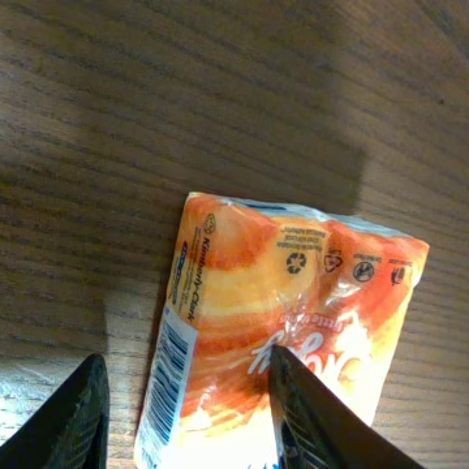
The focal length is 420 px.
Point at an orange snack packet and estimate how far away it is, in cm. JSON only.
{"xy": [296, 278], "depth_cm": 8.9}
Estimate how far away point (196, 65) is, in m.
0.095
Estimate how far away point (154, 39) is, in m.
0.090
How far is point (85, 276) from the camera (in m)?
0.098
